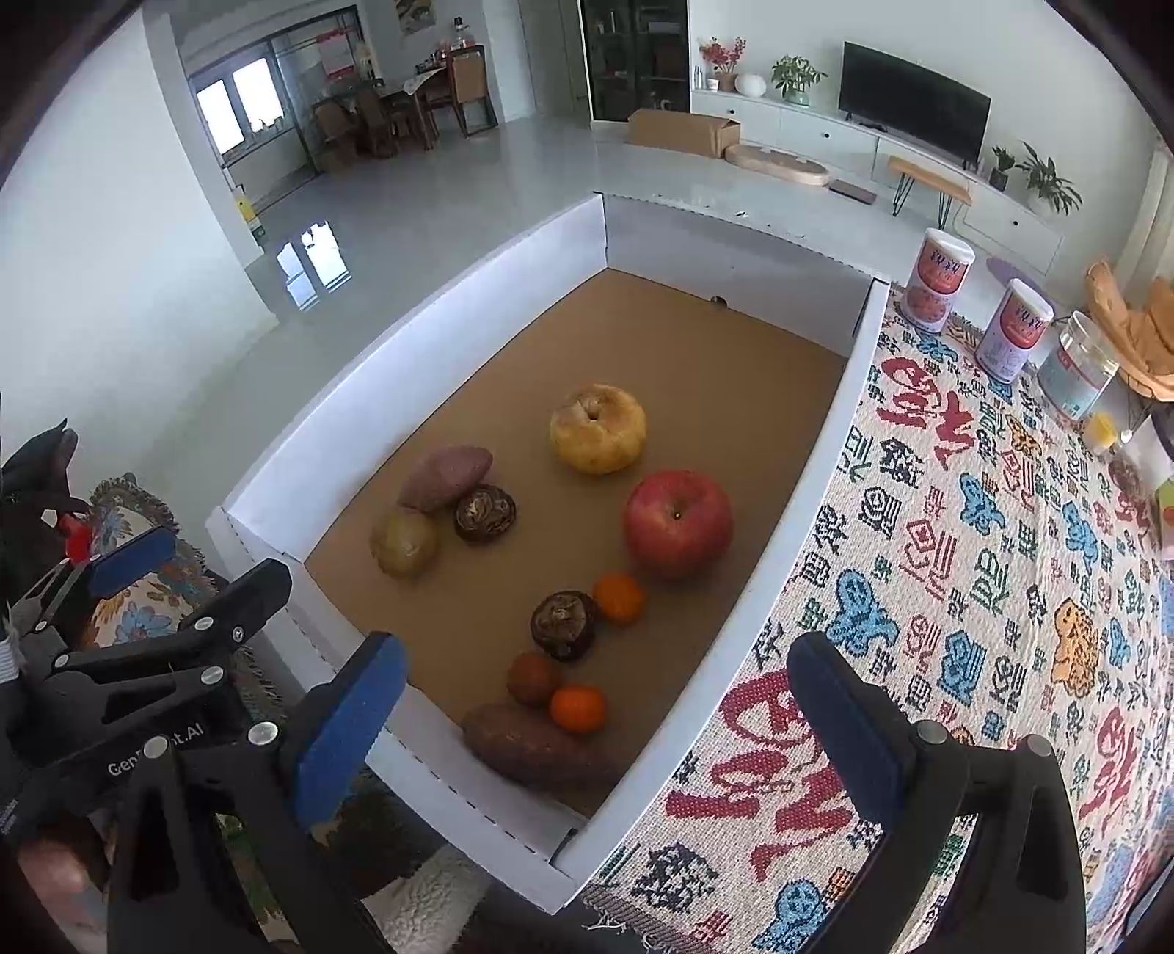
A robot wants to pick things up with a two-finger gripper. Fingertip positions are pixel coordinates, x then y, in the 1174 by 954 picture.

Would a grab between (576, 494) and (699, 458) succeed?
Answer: No

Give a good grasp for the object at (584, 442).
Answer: [[534, 454], [649, 415]]

